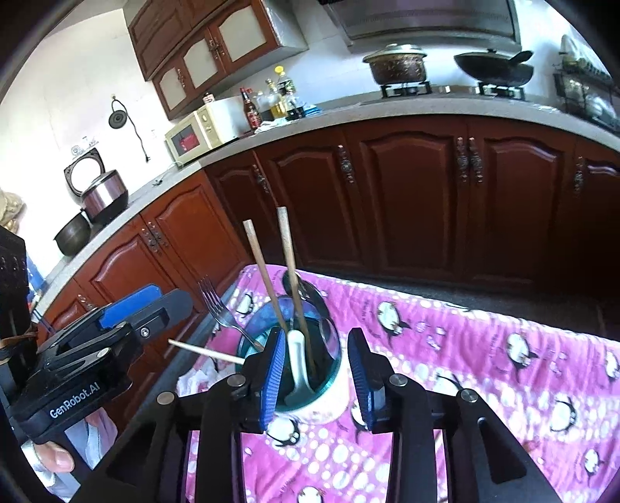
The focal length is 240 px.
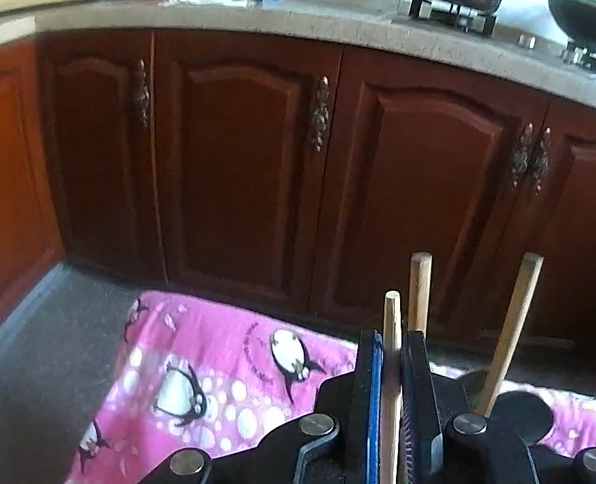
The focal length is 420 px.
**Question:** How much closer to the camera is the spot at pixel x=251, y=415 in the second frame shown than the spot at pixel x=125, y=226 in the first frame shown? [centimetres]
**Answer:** 46.0 centimeters

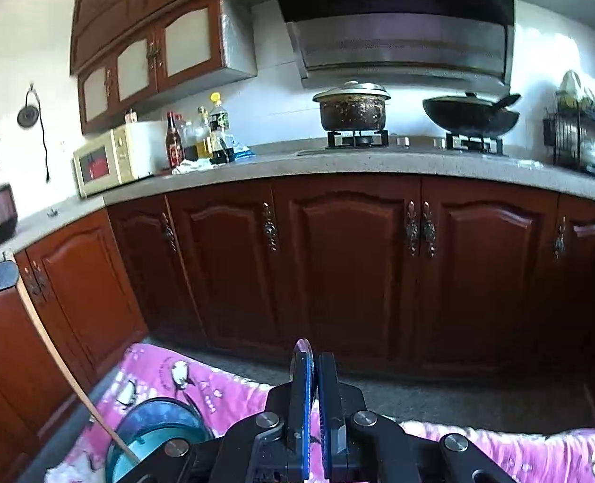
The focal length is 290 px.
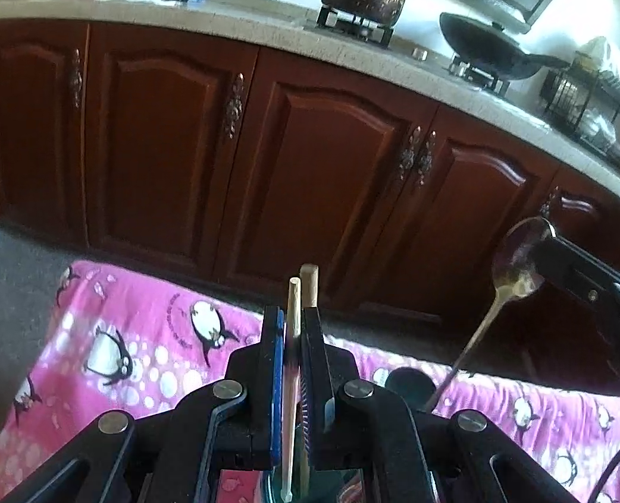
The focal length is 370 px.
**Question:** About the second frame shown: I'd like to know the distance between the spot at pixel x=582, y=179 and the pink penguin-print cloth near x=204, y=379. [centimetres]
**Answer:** roughly 78.0 centimeters

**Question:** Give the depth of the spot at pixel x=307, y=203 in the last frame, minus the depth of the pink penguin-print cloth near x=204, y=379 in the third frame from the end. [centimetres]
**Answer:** 53.9 centimeters

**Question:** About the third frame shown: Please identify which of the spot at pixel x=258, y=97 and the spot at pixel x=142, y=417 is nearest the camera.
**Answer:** the spot at pixel x=142, y=417

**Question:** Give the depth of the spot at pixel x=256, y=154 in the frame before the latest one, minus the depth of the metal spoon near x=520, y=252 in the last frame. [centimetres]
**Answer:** 112.5 centimeters

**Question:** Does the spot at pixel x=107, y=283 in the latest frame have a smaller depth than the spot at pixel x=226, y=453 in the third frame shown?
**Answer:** no

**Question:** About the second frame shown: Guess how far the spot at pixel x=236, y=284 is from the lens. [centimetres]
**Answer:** roughly 107.4 centimeters

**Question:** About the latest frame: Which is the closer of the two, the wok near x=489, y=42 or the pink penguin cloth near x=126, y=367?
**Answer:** the pink penguin cloth

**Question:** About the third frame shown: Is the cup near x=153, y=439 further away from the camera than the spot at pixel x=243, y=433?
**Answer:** yes

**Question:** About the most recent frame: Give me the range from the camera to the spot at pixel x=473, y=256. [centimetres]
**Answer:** roughly 96.2 centimeters

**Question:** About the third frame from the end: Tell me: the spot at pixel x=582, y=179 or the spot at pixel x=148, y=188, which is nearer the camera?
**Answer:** the spot at pixel x=582, y=179

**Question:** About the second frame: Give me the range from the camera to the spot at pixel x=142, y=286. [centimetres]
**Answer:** roughly 117.4 centimeters

